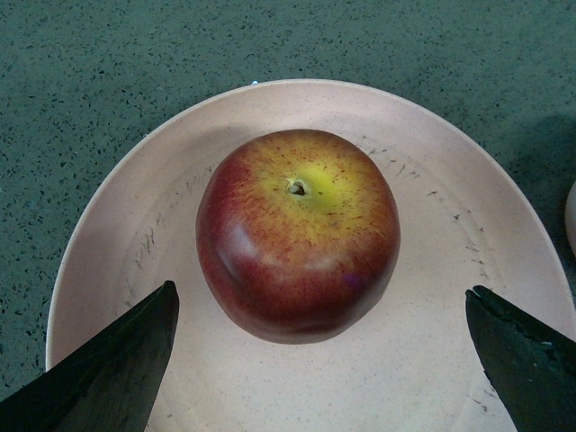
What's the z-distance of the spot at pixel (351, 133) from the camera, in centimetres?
approx. 20.0 centimetres
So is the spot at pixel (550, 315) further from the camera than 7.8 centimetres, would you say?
yes
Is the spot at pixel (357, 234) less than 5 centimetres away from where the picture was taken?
no
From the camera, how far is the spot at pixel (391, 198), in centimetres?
approx. 12.6 centimetres
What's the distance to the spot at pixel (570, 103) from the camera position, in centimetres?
approx. 24.5 centimetres
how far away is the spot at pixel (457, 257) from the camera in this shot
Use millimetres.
approx. 187 millimetres
